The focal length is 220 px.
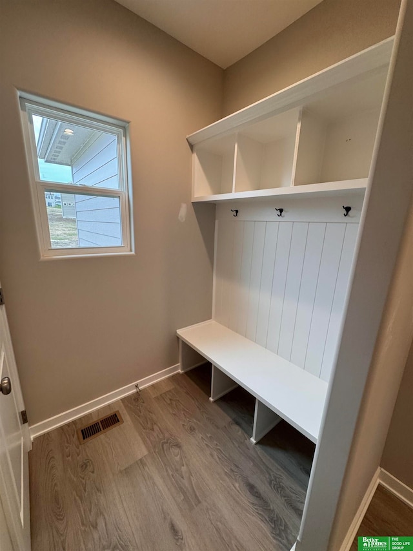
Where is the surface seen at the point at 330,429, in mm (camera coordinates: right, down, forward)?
(434, 539, 790)

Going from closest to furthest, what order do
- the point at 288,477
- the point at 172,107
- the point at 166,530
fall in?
1. the point at 166,530
2. the point at 288,477
3. the point at 172,107

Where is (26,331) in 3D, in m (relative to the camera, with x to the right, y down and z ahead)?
(-1.16, 0.36, 1.44)

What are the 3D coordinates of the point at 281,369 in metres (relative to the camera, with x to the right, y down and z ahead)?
(0.55, 0.69, 1.67)

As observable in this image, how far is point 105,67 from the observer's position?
143cm

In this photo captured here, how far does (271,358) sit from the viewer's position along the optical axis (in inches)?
70.6

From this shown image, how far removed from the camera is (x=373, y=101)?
1171 millimetres

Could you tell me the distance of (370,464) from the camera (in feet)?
3.73

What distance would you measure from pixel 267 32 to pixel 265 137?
67cm

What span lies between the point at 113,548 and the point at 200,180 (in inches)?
93.2

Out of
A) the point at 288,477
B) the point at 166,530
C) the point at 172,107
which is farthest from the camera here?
the point at 172,107

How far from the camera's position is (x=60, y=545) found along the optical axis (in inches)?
42.0

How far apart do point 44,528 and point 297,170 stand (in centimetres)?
232

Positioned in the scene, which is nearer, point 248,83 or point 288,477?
point 288,477

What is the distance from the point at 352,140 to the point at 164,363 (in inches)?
88.8

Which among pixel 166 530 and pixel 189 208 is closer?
pixel 166 530

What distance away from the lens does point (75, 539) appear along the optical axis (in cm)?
109

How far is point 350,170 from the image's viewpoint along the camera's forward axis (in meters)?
1.34

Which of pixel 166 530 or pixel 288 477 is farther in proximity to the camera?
pixel 288 477

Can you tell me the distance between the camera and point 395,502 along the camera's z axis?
4.12 feet

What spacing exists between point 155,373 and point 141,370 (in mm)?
161

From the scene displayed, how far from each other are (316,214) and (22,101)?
1896mm

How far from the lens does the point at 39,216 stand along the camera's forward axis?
143cm
